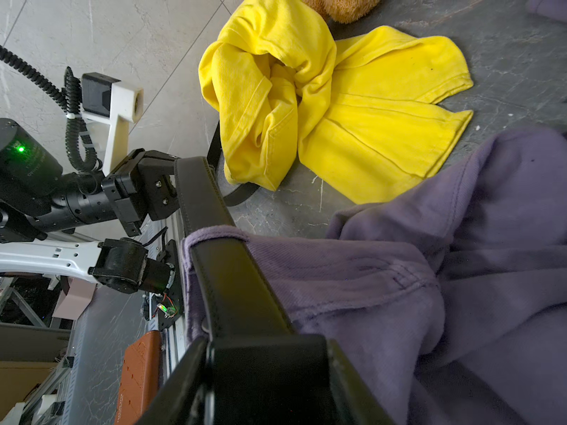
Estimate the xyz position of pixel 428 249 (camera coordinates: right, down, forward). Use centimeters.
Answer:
(12.1, 2.9, 21.0)

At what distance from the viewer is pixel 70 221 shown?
25.0cm

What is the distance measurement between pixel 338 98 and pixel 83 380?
848mm

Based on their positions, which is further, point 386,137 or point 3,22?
point 3,22

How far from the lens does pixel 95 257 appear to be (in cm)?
40.4

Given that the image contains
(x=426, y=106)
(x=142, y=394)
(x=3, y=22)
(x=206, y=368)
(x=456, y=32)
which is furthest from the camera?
(x=3, y=22)

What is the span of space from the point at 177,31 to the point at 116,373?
0.726 metres

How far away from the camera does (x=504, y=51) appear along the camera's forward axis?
0.954ft

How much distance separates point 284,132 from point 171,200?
0.615 ft

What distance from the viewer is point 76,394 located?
56.7cm

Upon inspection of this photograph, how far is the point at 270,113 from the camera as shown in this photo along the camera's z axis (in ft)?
1.145

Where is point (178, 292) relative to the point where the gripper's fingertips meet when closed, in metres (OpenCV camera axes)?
(-0.211, 0.101, 0.378)

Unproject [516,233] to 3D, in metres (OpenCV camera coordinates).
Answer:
(0.184, 0.016, 0.202)

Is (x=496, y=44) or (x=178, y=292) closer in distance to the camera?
(x=496, y=44)

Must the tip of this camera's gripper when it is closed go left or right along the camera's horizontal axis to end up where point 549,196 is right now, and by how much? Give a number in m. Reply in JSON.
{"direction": "right", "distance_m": 0.209}

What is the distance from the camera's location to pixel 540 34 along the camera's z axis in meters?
0.276

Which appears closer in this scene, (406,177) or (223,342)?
(223,342)

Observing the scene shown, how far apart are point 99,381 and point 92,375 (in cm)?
5.4

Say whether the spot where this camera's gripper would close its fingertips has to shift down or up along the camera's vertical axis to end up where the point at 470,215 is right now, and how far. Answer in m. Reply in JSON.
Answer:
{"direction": "up", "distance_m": 0.048}

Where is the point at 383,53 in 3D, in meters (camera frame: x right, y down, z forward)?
(0.154, -0.231, 0.382)

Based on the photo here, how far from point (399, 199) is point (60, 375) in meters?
0.994

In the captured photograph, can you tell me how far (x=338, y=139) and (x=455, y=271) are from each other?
0.761 feet

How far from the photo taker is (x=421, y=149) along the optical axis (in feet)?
0.972

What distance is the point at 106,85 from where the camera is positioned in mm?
202

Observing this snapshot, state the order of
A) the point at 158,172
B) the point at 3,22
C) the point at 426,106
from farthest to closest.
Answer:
1. the point at 3,22
2. the point at 426,106
3. the point at 158,172

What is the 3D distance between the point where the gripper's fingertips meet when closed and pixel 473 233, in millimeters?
208

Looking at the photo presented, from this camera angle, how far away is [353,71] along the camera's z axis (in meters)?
0.416
